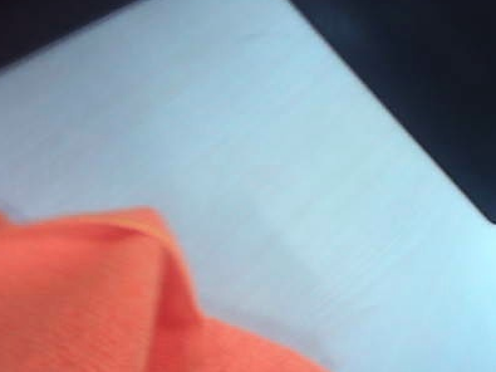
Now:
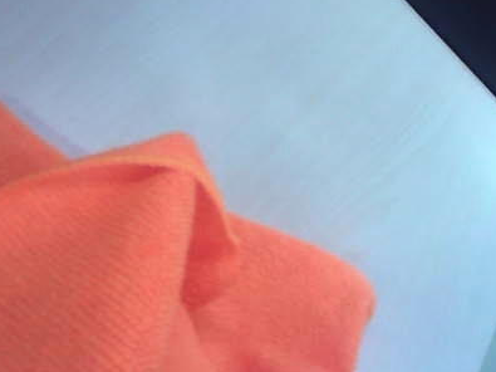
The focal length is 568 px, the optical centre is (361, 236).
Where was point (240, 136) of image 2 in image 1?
[229, 244]
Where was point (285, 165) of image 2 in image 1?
[270, 272]
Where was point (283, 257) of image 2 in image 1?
[260, 365]
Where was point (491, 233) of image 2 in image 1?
[470, 342]
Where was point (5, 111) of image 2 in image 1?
[6, 220]
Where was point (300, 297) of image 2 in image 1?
out of view
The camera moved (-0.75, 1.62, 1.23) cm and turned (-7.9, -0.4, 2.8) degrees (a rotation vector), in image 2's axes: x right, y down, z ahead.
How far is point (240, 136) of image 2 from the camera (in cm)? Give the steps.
In image 1: (229, 244)
Lens distortion: small
Without the rotation = (229, 244) rotated by (7.9, 0.4, -2.8) degrees = (231, 172)
Parallax in y = 172 - 136 = 36 px
Pixels from centre = 172 - 236 = -64 px
Depth = (focal length × move down - pixels from centre × move ahead) / parallax = (568 × 1.62 - (-64) × 1.23) / 36 = (920.16 - (-78.72)) / 36 = 998.88 / 36 = 27.7 cm
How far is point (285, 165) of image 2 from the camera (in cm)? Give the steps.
In image 1: (270, 272)
Lens distortion: small
Without the rotation = (270, 272) rotated by (7.9, 0.4, -2.8) degrees = (274, 198)
Parallax in y = 198 - 165 = 33 px
Pixels from centre = 198 - 236 = -38 px
Depth = (focal length × move down - pixels from centre × move ahead) / parallax = (568 × 1.62 - (-38) × 1.23) / 33 = (920.16 - (-46.74)) / 33 = 966.9 / 33 = 29.3 cm
